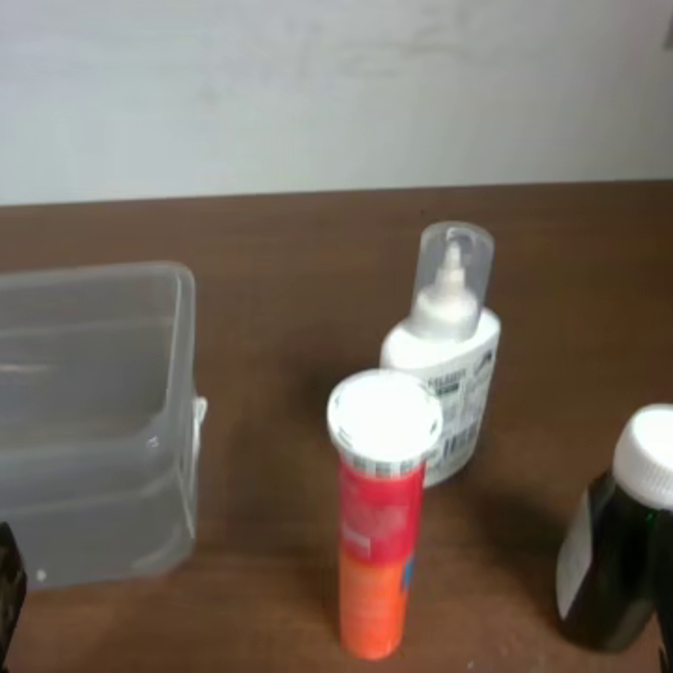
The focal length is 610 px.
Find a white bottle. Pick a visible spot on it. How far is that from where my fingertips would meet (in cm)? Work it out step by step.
Where the fingertips would meet: at (309, 557), depth: about 9.5 cm
White bottle: at (442, 344), depth: about 27.0 cm
Forward = object depth - fingertip depth = 27.0 - 9.5 = 17.5 cm
Right of the fingertips: about 5.9 cm
Down from the fingertips: about -3.0 cm
Straight-line distance = sqrt(forward^2 + right^2 + down^2) = sqrt(17.5^2 + 5.9^2 + (-3.0)^2) = 18.7 cm
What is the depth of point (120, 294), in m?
0.324
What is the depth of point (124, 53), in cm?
53.9
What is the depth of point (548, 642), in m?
0.261
